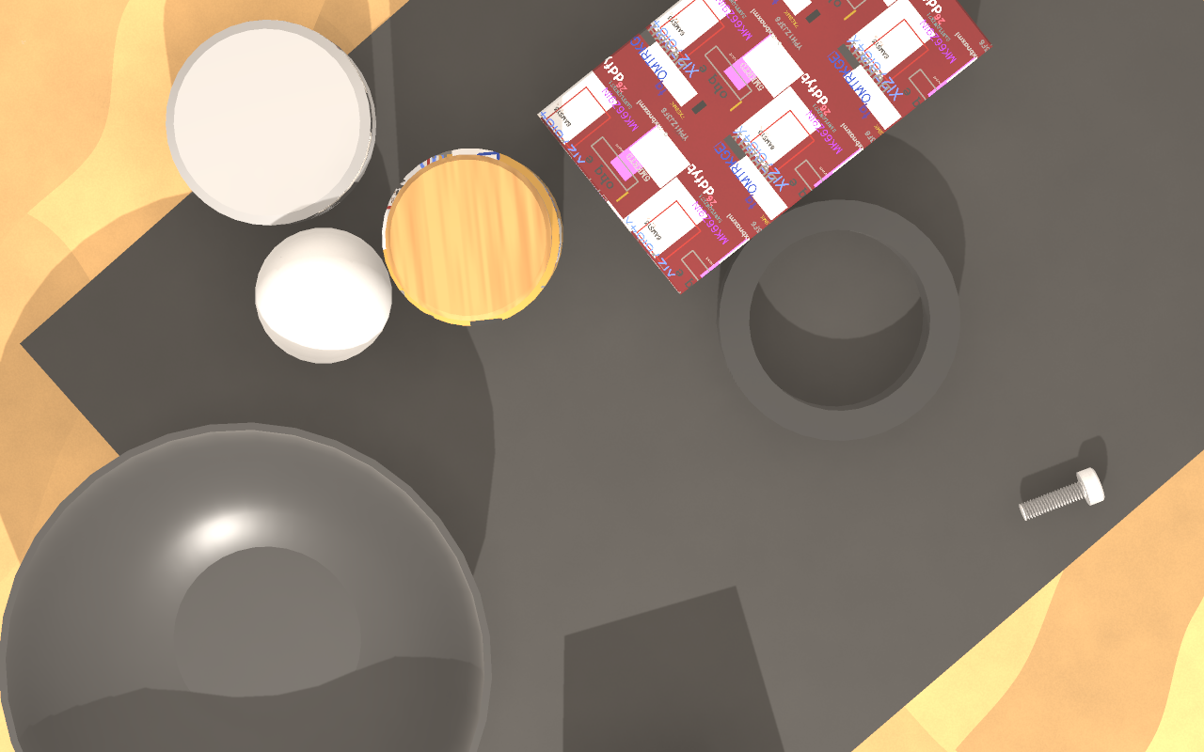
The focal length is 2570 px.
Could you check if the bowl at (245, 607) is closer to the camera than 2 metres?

Yes

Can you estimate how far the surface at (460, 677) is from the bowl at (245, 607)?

~0.103 metres

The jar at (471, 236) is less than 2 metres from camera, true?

Yes

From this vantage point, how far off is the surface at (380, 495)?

~1.071 metres

